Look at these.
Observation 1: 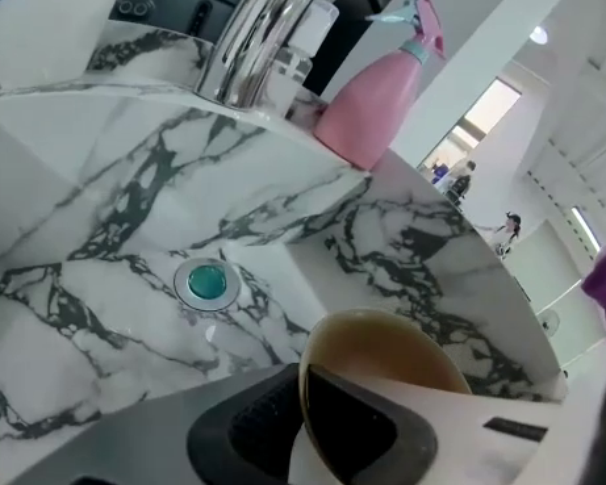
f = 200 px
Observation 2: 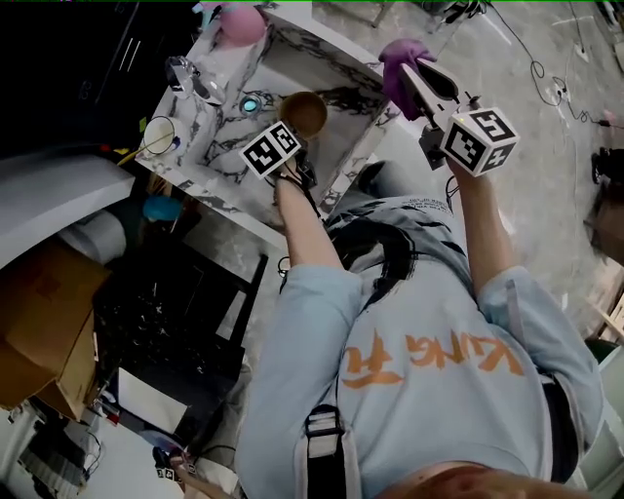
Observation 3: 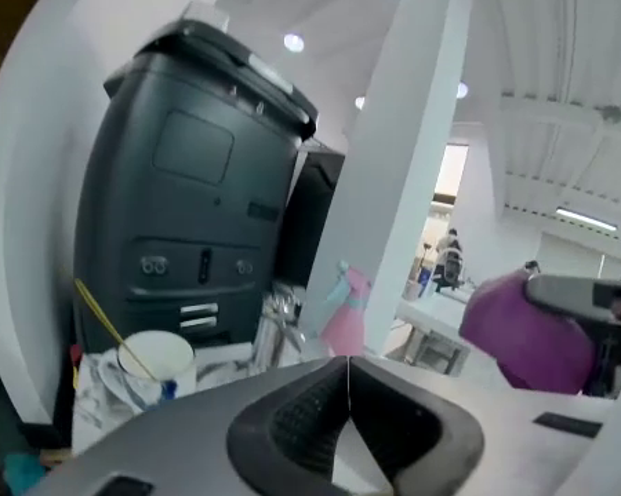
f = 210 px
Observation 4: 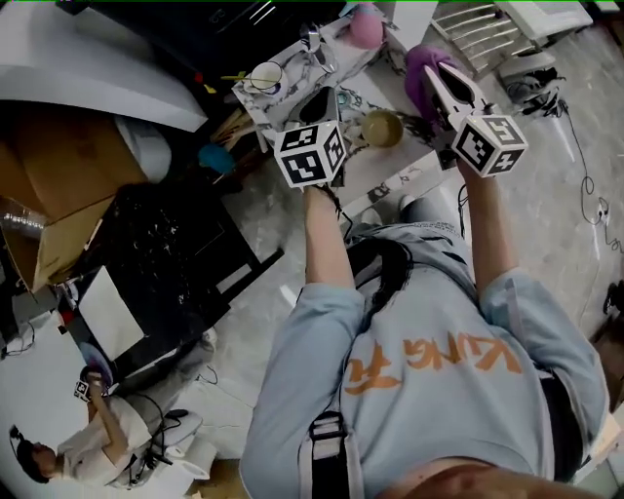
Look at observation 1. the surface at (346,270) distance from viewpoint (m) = 0.290
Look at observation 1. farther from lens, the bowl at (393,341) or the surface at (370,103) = surface at (370,103)
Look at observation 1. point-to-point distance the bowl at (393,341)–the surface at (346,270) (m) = 0.163
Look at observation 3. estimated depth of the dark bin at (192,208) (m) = 0.442
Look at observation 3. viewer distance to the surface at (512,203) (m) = 3.340
